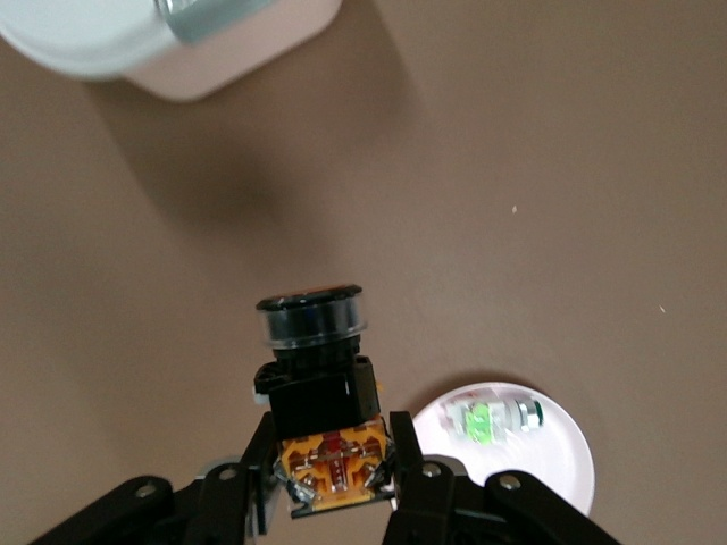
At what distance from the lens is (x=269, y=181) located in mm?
390

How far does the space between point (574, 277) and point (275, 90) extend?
31.7 centimetres

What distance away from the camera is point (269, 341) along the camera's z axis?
137mm

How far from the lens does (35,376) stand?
15.66 inches

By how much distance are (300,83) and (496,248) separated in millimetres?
228

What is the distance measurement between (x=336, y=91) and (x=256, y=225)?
138 millimetres

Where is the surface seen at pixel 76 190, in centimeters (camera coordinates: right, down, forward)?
(-25.8, -7.5, 38.9)

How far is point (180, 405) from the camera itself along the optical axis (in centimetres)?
40.2

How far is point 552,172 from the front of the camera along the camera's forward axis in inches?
15.48

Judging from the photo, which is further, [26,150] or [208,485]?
[26,150]

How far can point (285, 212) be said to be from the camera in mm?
392

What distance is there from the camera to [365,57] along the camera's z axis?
38.4 centimetres

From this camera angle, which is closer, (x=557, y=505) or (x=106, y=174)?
(x=557, y=505)

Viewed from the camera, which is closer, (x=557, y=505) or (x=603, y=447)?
(x=557, y=505)

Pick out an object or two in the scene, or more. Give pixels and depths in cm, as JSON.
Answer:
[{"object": "round pink plate", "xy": [544, 467], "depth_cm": 40.8}]

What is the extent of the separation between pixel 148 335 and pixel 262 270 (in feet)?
0.396

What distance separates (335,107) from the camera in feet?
1.269

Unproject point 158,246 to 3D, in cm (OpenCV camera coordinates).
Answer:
(-18.6, -2.5, 39.3)
